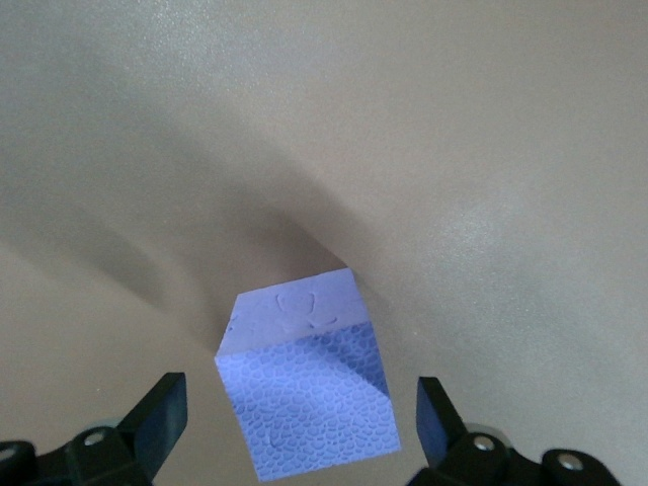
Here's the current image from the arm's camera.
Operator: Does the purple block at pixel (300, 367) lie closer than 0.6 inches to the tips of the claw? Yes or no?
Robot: No
